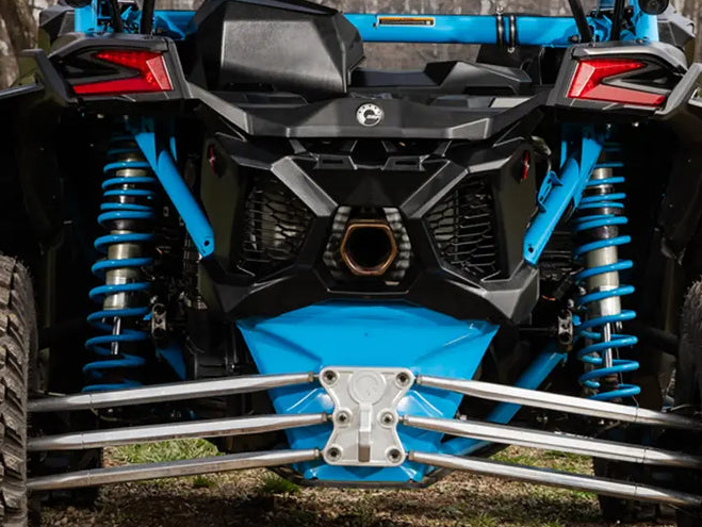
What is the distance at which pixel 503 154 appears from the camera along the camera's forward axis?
15.2 feet

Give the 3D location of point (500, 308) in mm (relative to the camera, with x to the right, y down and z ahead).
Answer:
(394, 118, 4623)

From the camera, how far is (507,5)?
6.00m

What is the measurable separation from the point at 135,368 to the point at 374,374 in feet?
3.70

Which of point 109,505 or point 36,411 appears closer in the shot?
point 36,411

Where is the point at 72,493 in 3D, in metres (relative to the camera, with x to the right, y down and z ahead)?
(-1.01, 0.84, 6.40)

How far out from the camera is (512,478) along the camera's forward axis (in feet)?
14.8

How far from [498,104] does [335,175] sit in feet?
1.79

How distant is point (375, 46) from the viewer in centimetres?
586

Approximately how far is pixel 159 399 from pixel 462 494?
2.78 m

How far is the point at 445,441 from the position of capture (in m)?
4.85

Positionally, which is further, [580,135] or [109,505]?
[109,505]

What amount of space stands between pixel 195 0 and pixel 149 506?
2.00 meters

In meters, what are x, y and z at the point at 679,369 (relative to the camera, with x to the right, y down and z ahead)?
(0.93, 0.30, 4.95)

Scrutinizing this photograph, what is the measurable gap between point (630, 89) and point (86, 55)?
1.45 metres

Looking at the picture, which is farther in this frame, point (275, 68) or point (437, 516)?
point (437, 516)

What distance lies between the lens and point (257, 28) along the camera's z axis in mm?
4960

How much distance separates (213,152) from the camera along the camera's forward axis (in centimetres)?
470

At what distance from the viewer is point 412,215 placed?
450cm

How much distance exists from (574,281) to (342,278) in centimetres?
93

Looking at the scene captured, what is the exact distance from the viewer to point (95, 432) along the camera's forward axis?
14.9 ft
